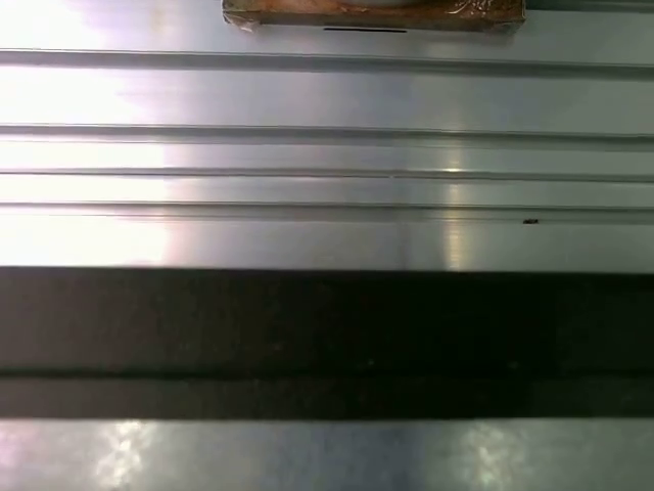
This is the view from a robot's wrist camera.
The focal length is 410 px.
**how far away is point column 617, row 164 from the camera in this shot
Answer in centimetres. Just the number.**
22.0

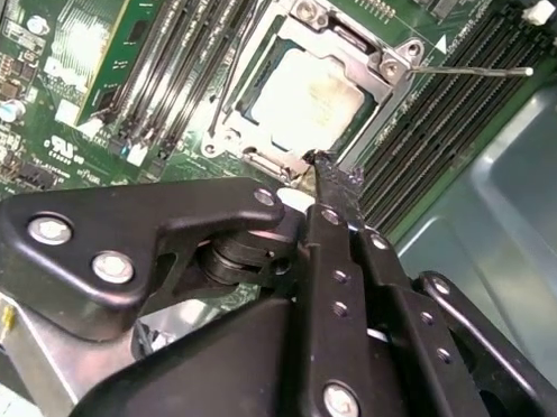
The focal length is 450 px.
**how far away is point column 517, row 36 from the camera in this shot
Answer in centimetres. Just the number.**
19.7

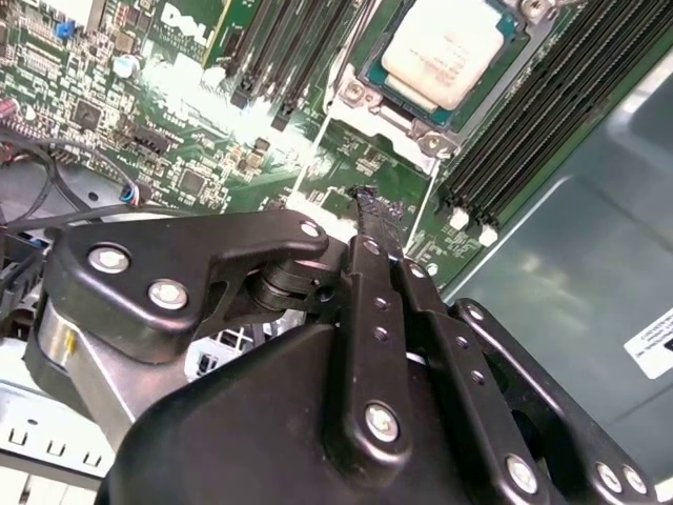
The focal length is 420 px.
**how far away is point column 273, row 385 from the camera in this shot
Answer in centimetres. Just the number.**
6.8

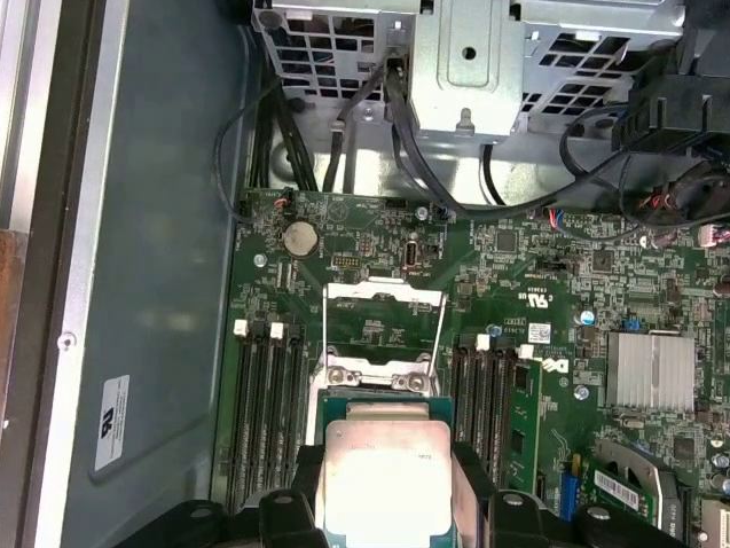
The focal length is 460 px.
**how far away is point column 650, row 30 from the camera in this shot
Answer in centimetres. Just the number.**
20.3

